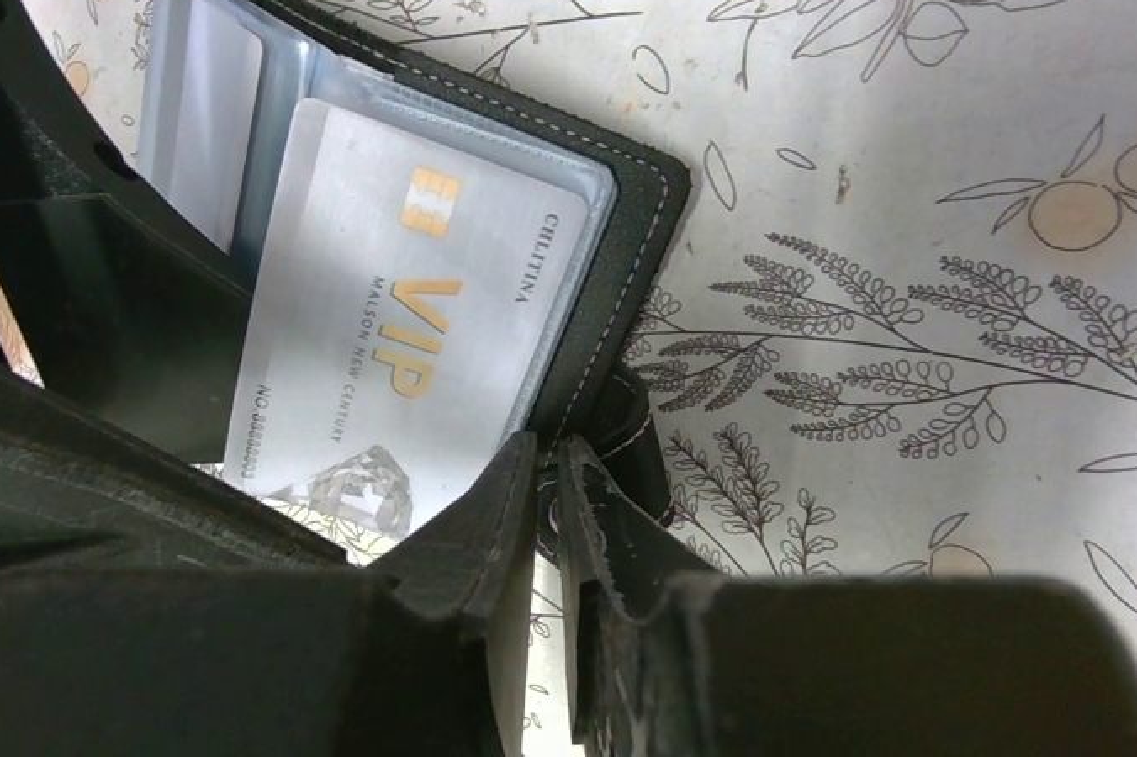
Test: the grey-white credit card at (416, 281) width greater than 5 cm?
yes

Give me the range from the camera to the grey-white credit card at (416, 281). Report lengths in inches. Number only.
5.8

